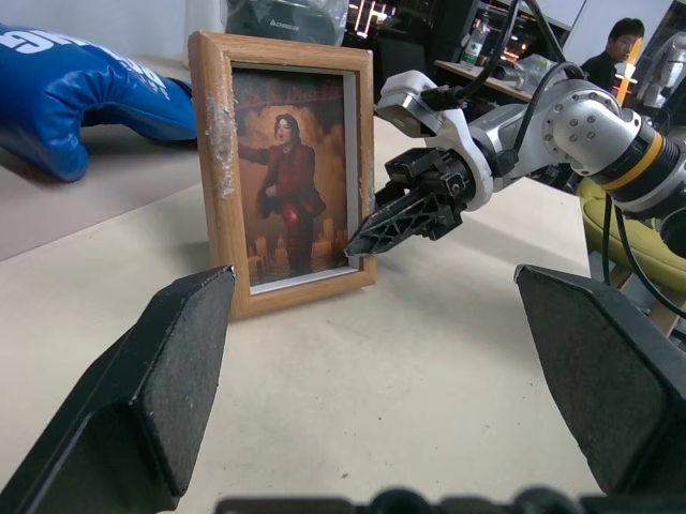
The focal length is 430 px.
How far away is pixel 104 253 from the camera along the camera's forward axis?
0.276 meters

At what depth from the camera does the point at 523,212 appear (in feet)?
1.792

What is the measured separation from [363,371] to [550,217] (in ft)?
1.383

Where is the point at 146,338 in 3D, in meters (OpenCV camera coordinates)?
(-0.031, 0.013, 0.066)

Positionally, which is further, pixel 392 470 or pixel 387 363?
pixel 387 363

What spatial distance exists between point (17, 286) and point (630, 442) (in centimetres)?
28.5

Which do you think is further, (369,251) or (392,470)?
(369,251)

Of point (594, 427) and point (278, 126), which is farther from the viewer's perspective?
point (278, 126)

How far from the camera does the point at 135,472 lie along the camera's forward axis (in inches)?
2.45

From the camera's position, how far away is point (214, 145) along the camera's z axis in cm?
23.1

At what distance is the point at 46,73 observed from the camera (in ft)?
0.936

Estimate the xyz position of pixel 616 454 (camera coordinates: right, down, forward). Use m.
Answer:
(0.044, 0.032, 0.068)

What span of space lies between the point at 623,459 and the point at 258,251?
0.734 feet

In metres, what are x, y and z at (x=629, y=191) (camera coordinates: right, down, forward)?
(0.220, -0.052, 0.320)

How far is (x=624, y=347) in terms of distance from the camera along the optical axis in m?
0.066

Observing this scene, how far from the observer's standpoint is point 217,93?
0.225 m

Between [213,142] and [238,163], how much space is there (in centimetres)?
2.0

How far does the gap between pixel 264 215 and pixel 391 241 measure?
0.094 m

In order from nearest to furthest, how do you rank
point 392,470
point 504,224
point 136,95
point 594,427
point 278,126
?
point 594,427 → point 392,470 → point 278,126 → point 136,95 → point 504,224

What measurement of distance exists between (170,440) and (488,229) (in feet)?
1.468

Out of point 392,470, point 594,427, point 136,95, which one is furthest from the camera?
point 136,95

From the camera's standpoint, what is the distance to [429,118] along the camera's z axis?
0.970 ft

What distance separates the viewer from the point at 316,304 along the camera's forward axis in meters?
0.290
